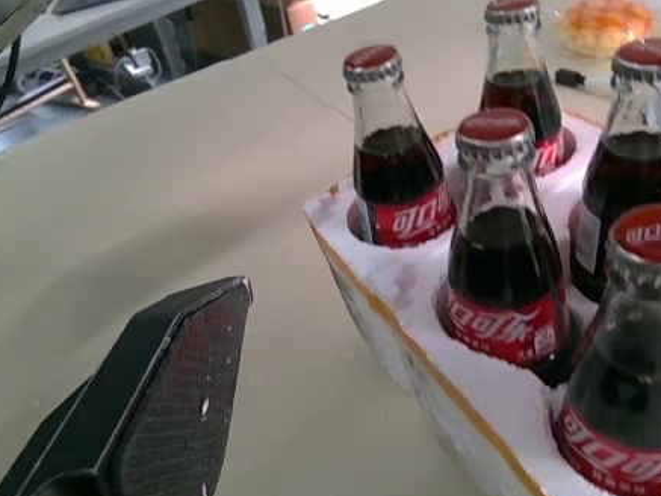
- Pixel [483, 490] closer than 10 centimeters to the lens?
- nope
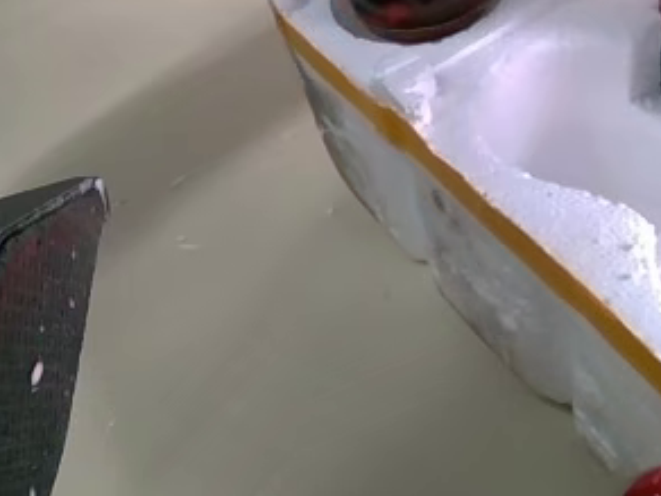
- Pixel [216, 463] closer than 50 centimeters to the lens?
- yep
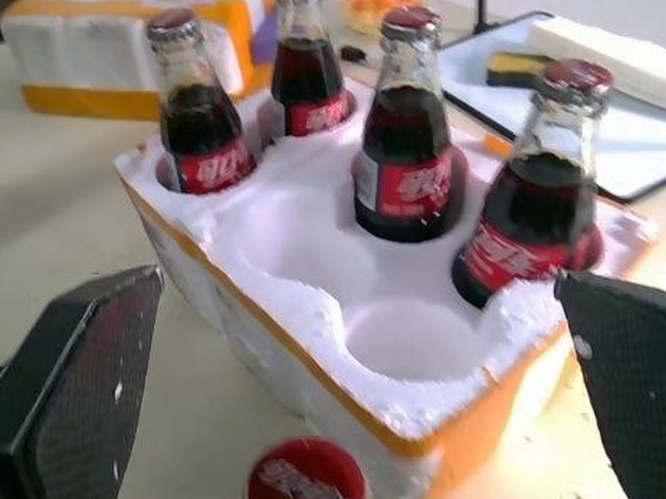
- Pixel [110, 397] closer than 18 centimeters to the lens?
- yep
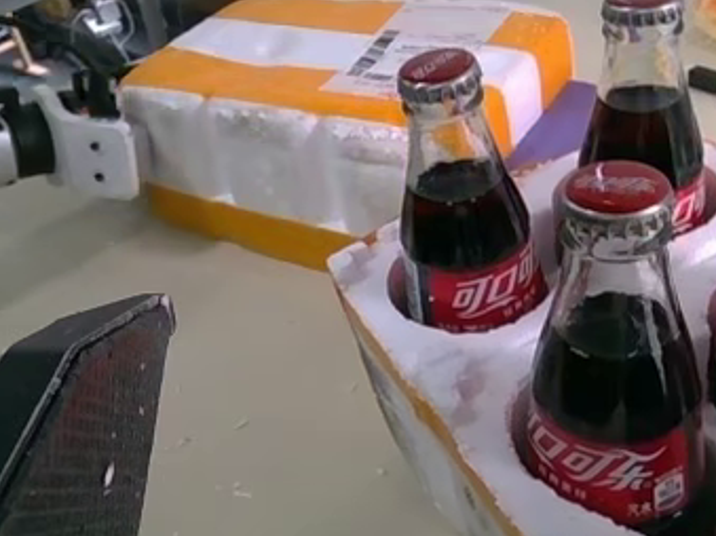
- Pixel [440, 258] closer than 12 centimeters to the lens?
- nope
